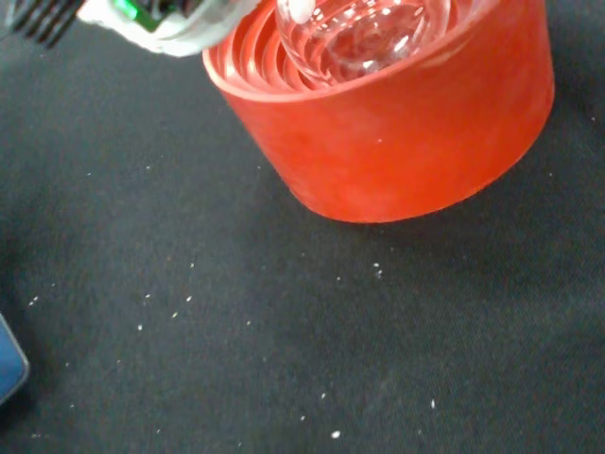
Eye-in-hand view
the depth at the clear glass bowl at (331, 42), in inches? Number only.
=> 6.5
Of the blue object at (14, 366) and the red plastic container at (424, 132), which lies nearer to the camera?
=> red plastic container
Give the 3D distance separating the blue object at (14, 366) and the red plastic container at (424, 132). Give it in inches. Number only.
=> 5.3
